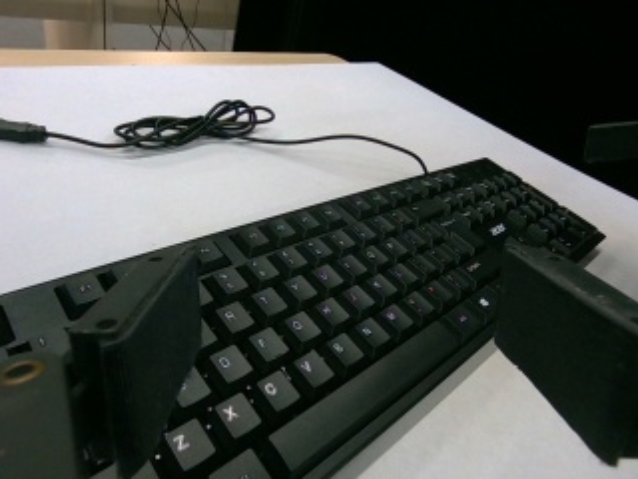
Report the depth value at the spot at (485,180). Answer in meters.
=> 0.377 m
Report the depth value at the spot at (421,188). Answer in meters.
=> 0.332 m
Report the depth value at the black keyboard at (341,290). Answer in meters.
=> 0.225 m
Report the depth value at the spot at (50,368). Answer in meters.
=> 0.063 m
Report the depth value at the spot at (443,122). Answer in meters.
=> 0.534 m
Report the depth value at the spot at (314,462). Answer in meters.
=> 0.154 m
